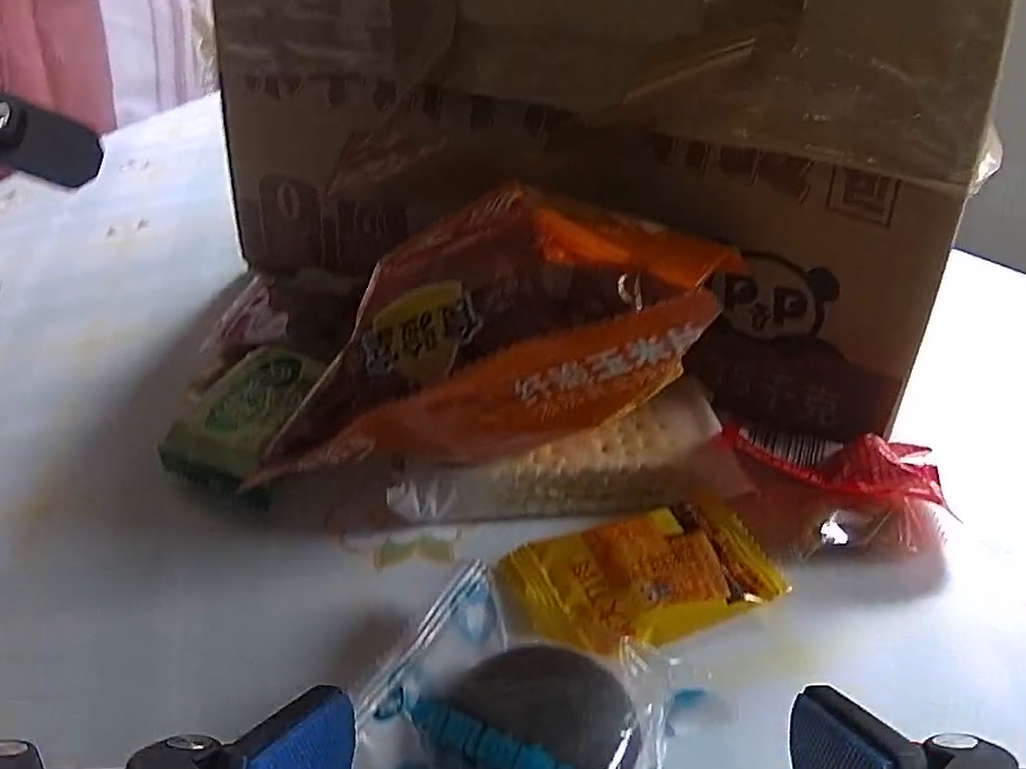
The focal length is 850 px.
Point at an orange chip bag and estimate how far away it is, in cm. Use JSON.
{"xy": [520, 344], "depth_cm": 18.5}
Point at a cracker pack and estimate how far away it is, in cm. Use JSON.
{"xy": [576, 471], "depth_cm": 24.3}
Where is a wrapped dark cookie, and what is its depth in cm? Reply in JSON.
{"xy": [542, 740], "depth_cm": 16.6}
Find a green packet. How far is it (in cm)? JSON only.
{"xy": [238, 412], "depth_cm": 25.7}
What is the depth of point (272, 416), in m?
0.26
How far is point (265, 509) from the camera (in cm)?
24.8
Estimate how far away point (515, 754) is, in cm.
16.3
